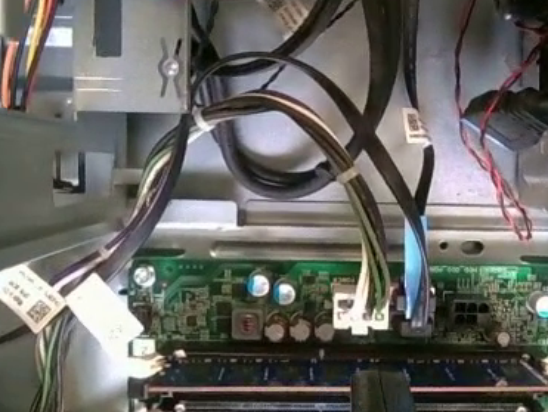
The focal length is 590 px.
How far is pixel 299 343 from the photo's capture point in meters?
0.215

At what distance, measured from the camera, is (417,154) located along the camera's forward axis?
0.734 ft

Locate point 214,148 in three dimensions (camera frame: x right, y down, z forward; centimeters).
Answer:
(-2.2, -2.2, 23.2)

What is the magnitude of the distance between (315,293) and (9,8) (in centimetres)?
16.3

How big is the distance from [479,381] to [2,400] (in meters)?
0.184

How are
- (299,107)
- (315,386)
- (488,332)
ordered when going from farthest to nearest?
(488,332) > (315,386) > (299,107)

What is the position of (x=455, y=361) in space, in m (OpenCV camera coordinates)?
(0.065, 0.056, 0.203)

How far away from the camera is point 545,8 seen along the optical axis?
18.2 cm

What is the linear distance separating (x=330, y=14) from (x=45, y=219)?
0.348 feet

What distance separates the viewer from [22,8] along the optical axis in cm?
7.5

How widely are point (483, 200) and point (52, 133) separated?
157 millimetres

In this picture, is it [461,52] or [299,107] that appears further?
[461,52]

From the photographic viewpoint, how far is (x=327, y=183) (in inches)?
8.41

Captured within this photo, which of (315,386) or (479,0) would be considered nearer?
(315,386)

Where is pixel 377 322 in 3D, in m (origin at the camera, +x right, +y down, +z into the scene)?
(0.035, 0.040, 0.195)

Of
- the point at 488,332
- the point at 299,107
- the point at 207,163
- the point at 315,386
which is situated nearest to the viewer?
the point at 299,107

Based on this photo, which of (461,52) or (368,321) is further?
(461,52)

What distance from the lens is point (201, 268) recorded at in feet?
0.729

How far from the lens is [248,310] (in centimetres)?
21.5

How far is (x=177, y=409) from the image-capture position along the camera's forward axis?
205 mm

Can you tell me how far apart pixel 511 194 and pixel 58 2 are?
0.180 meters

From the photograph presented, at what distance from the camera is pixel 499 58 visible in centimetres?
22.0

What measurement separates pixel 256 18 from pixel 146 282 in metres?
0.107
